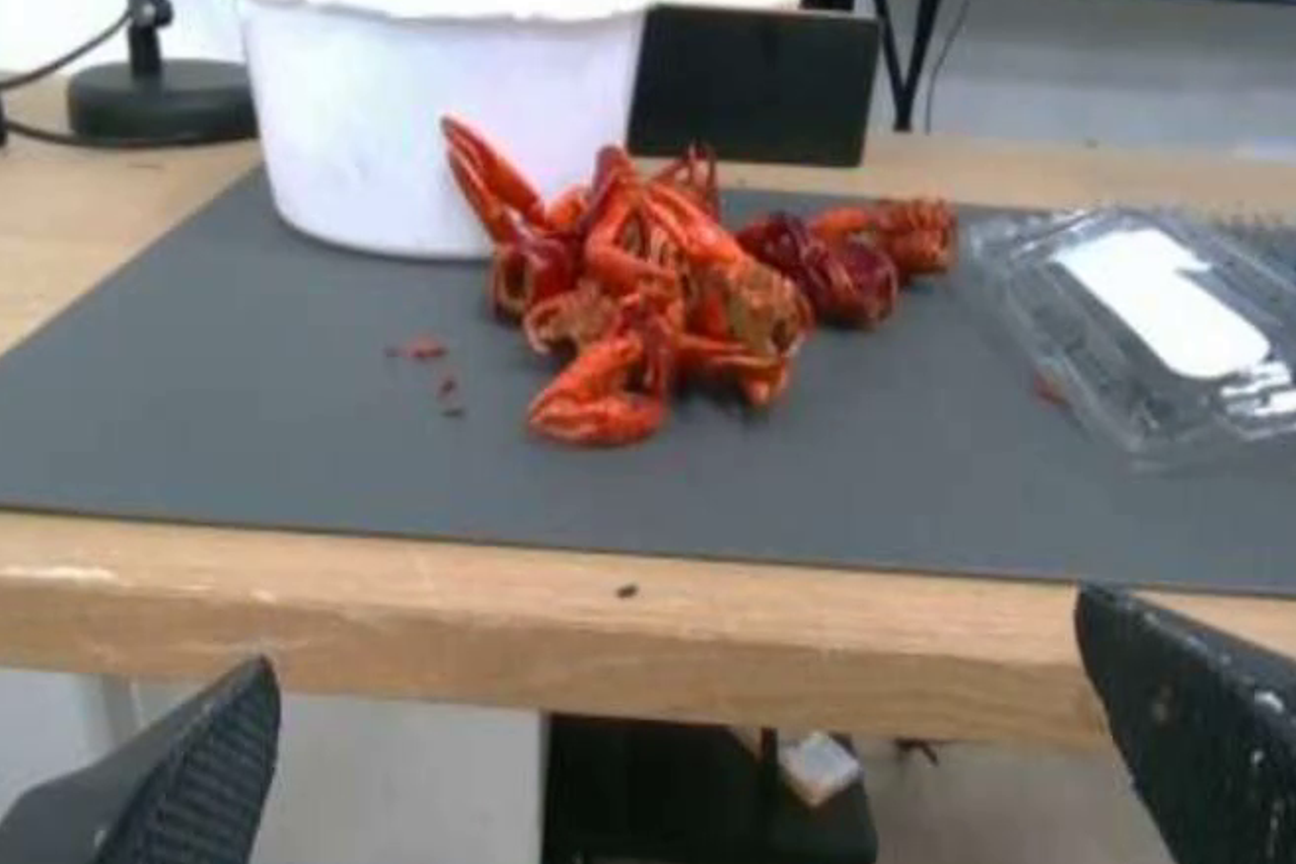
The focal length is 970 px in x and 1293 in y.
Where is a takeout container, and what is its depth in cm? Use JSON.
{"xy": [358, 56], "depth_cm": 42.1}
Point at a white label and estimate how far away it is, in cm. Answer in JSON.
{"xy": [1135, 269], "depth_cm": 40.1}
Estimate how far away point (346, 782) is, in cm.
115.1
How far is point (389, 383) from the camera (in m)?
0.35
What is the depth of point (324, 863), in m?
1.20
